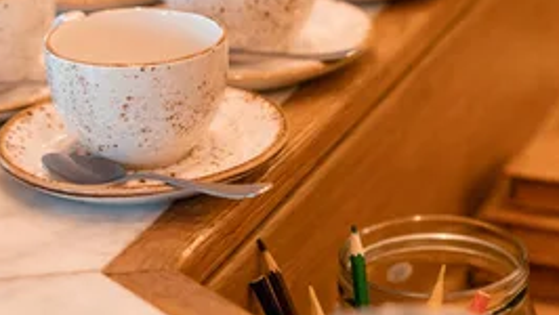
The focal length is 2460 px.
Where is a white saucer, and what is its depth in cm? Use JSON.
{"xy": [206, 162], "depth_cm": 130.3}
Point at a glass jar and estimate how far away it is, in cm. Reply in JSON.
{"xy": [454, 250], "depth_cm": 137.4}
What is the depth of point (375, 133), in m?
1.438
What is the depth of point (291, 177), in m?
1.328
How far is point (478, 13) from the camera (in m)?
1.614
